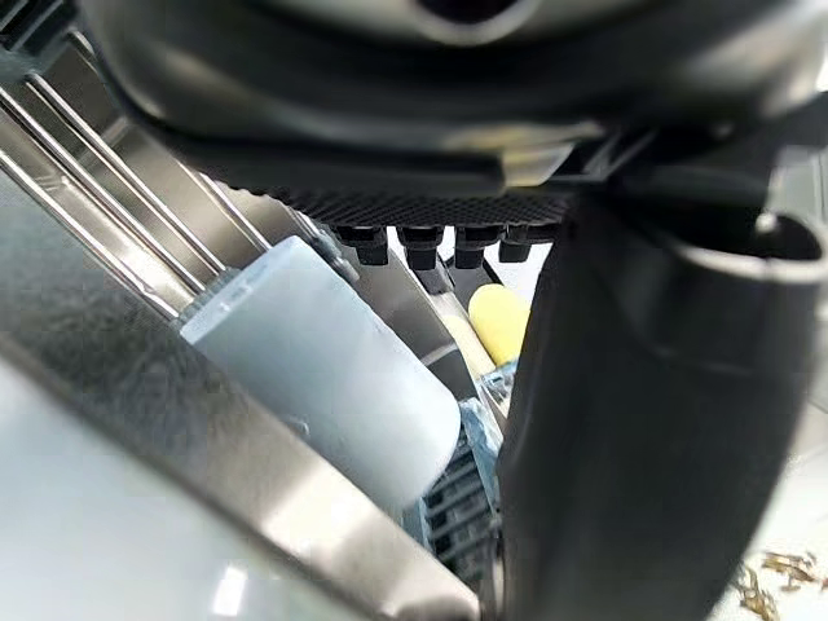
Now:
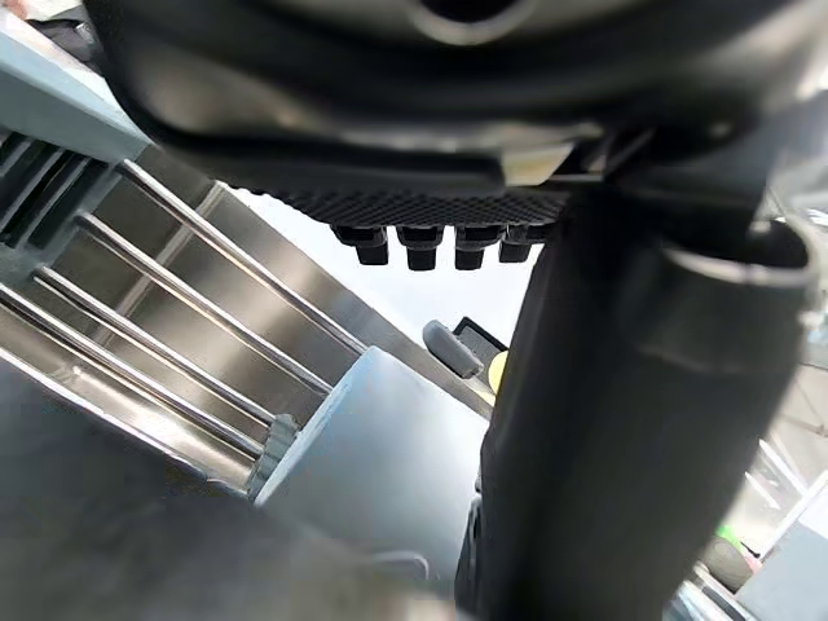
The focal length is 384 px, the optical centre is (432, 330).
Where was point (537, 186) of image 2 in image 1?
on the gripper
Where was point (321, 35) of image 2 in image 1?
on the gripper
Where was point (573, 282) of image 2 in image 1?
on the gripper
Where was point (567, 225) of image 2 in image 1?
on the gripper
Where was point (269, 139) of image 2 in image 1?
on the gripper
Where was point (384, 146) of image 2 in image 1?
on the gripper
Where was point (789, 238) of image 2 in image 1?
on the gripper
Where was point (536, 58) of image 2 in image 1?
on the gripper
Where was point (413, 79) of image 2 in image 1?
on the gripper
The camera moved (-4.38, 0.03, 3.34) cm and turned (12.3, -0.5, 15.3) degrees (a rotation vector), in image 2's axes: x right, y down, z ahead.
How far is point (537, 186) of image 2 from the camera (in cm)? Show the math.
In image 1: it moves with the camera, so can't triangulate
Depth ~ 5.5 cm
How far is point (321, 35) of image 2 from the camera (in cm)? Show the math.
In image 1: it moves with the camera, so can't triangulate
Depth ~ 4.0 cm
